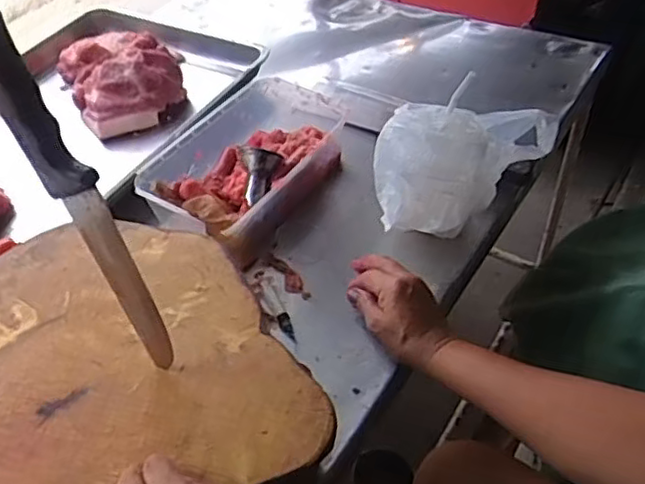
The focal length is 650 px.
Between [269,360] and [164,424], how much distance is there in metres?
0.10

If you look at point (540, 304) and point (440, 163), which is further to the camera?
point (540, 304)

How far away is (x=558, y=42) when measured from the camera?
1.02 m

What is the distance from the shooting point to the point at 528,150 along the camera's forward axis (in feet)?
2.38

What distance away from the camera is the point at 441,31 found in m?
1.08

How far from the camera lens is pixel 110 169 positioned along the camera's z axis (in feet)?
3.14

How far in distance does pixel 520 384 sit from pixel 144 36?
774 mm

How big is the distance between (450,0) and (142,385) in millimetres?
1527

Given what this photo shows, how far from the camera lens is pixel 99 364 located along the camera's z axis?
0.56 meters

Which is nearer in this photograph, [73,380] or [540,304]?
[73,380]

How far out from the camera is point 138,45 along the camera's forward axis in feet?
3.13

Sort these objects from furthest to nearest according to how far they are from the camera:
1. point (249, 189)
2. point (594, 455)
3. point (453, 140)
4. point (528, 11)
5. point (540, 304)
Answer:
point (528, 11)
point (540, 304)
point (249, 189)
point (453, 140)
point (594, 455)

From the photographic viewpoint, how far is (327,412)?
1.678 ft

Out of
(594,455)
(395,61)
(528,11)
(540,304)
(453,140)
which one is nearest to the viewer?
(594,455)

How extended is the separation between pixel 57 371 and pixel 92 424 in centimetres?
6.7

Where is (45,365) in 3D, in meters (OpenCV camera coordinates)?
(-0.241, 0.108, 0.562)

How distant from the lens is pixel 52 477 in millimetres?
490

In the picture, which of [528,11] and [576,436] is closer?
[576,436]

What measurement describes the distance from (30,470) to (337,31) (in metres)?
0.85

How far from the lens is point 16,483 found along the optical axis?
19.20 inches

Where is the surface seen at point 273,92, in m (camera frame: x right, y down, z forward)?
(-0.066, -0.201, 0.869)

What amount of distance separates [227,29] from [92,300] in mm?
700

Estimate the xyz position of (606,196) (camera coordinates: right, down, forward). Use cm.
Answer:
(81.1, -13.0, 184.4)
